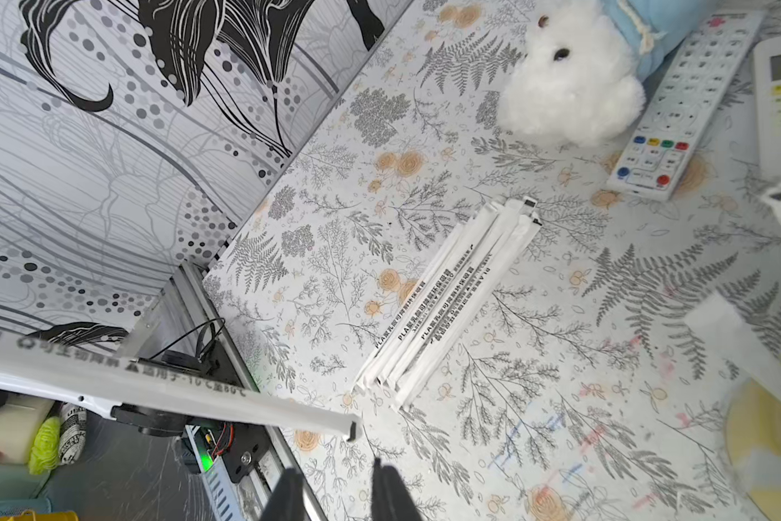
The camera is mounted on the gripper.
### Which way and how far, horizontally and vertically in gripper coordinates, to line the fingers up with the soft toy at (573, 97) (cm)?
20.9 cm right, 7.1 cm up

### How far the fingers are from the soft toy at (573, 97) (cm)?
approximately 37.7 cm

